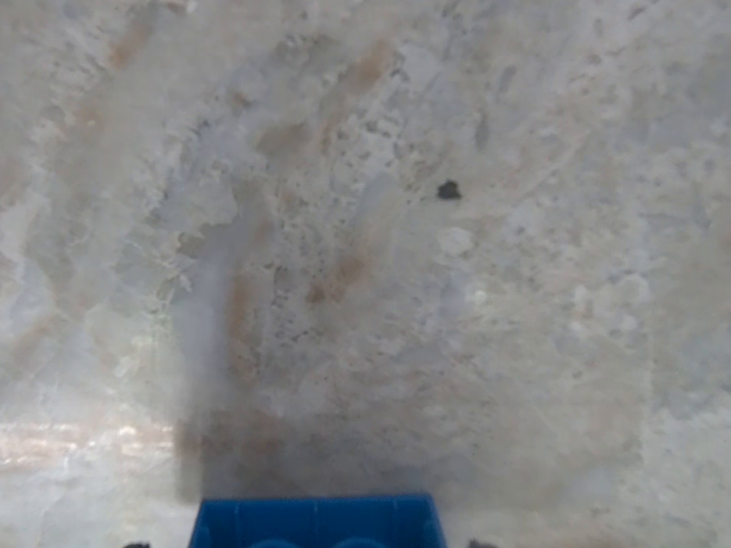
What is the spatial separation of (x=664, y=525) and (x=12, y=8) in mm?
152

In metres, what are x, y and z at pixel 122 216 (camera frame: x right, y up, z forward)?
(-0.044, 0.010, 0.090)

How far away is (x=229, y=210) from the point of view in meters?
0.09

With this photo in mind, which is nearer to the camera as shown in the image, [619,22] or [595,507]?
[619,22]

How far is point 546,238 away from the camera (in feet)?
0.32

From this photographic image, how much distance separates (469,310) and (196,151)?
0.184 feet

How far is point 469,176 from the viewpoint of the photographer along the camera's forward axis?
0.307ft

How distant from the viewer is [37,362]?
95 millimetres

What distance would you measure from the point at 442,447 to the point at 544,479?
2.2 centimetres

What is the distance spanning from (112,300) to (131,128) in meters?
0.03

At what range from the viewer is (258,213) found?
9.2 cm

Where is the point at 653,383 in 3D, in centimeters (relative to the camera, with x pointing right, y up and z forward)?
(5.4, -2.0, 10.7)

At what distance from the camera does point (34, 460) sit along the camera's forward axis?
10.0 centimetres

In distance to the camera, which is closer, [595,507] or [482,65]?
[482,65]

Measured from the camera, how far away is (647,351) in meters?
0.10

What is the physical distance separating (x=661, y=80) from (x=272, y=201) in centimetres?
6.7

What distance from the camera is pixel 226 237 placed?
0.09m

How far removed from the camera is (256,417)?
10.2 cm

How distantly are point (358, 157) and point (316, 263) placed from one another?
1.9 cm

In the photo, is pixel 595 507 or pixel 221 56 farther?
pixel 595 507

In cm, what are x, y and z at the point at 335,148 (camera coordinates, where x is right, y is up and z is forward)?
(-0.6, 2.0, 9.0)
